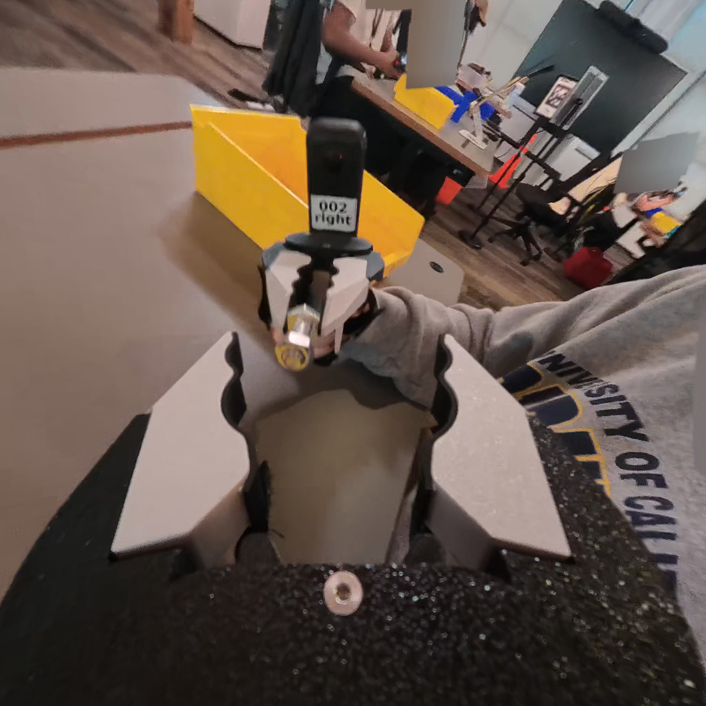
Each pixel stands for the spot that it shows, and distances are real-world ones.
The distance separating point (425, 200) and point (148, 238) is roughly 212.1 centimeters.
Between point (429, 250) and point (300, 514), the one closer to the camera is point (300, 514).
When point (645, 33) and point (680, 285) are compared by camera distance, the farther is point (645, 33).
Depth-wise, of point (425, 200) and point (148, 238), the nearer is point (148, 238).
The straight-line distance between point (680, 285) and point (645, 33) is 573.3 centimeters.
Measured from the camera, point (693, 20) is 438.4 centimeters away.
